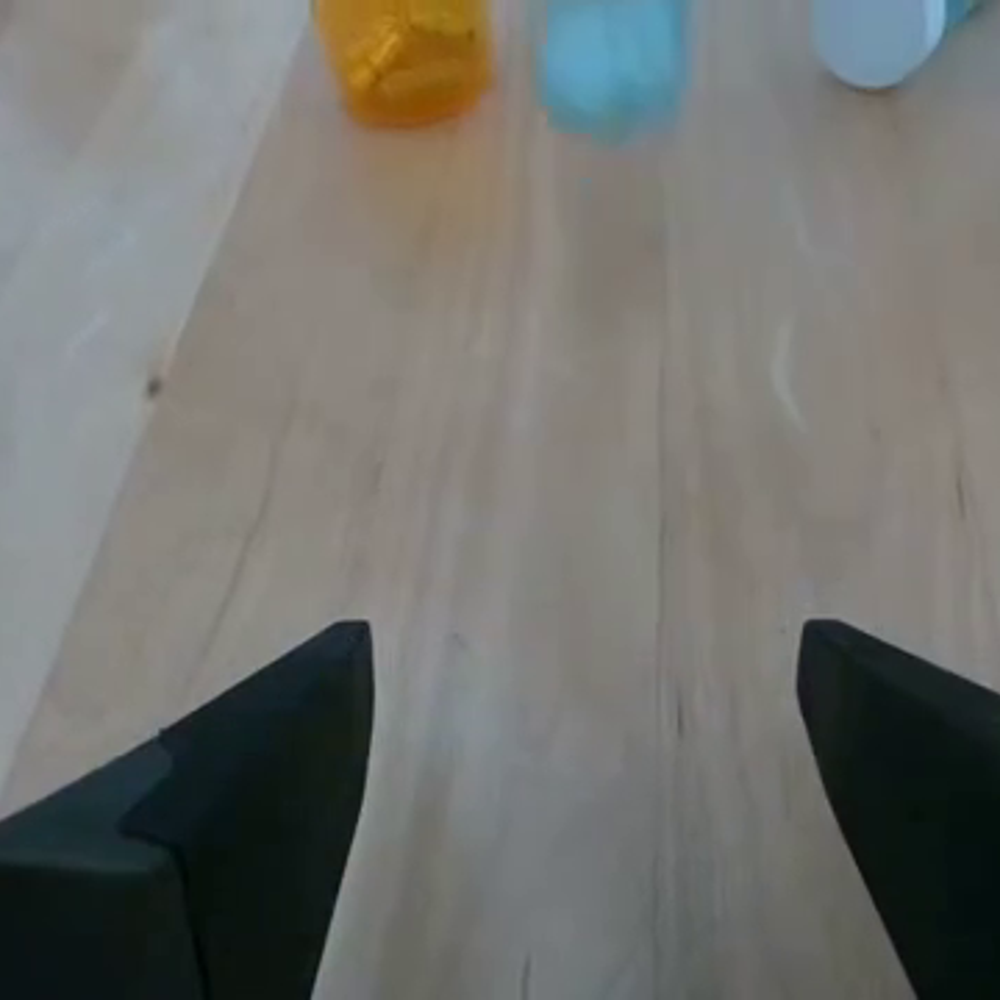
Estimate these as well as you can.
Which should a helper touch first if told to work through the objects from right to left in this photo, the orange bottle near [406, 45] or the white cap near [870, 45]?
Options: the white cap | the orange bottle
the white cap
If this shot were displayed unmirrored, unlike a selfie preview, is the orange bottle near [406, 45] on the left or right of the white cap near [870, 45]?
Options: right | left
left
